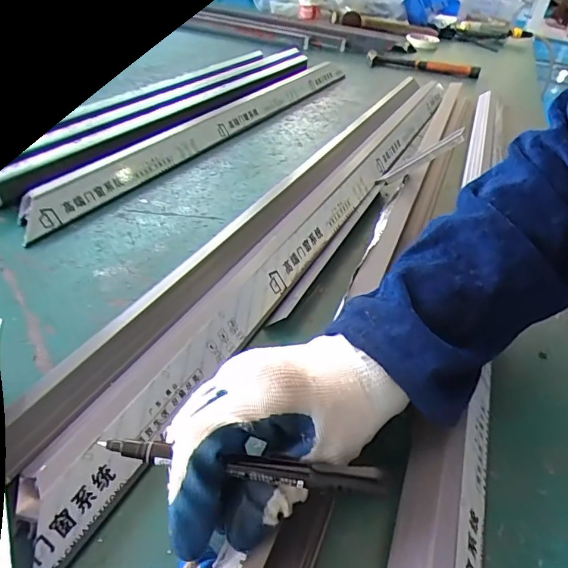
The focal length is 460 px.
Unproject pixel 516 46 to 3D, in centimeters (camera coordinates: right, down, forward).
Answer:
(75.8, -77.5, 151.0)

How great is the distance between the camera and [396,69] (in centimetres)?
108.3

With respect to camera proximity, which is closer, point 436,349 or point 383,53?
point 436,349

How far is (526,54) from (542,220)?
1.586 metres

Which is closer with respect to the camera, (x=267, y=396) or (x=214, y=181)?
(x=267, y=396)

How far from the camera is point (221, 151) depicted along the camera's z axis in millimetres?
614

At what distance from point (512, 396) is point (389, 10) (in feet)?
4.728

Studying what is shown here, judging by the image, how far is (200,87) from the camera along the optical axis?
752 mm

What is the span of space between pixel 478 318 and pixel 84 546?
24.3cm

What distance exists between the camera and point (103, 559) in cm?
23.3

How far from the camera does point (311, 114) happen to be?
76.0 centimetres

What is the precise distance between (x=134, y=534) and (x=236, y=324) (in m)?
0.151

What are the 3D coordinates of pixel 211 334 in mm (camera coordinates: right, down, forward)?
(-51, 36, 327)

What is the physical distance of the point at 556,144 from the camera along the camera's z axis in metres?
0.295

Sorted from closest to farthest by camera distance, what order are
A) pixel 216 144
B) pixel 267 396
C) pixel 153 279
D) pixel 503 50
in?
1. pixel 267 396
2. pixel 153 279
3. pixel 216 144
4. pixel 503 50

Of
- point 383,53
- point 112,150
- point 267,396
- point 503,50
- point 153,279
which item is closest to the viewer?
point 267,396

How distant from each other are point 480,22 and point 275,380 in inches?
66.95

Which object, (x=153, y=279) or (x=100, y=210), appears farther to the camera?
(x=100, y=210)

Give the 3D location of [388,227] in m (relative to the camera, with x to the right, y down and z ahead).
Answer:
(0.102, -0.055, 0.450)

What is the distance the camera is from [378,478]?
207 millimetres

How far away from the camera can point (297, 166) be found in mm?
595

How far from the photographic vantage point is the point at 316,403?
0.209 meters

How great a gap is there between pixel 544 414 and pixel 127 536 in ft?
1.021
